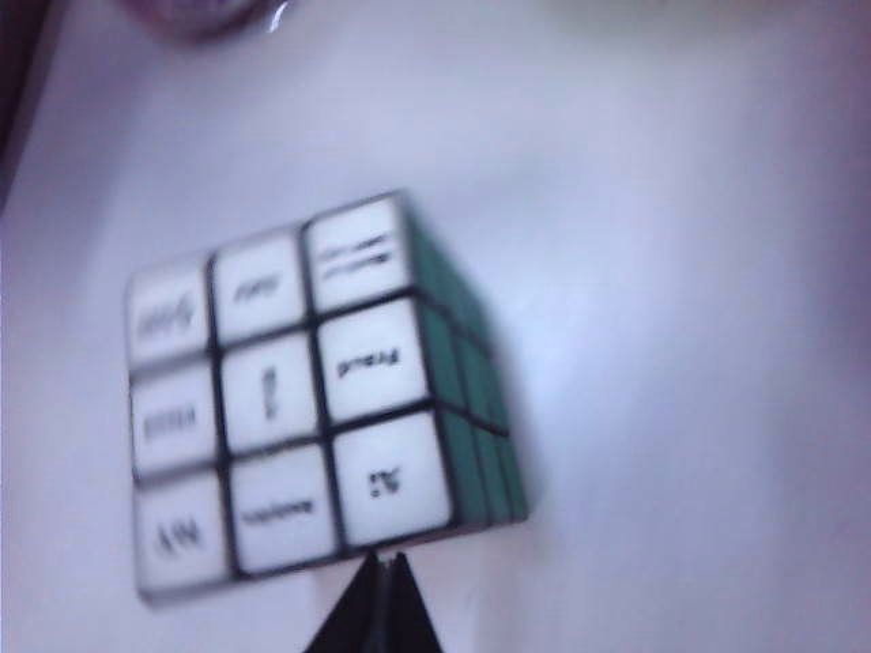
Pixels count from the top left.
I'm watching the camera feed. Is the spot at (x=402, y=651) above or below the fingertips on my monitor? below
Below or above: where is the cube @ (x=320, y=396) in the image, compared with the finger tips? above
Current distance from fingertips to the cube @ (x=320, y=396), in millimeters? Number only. 29
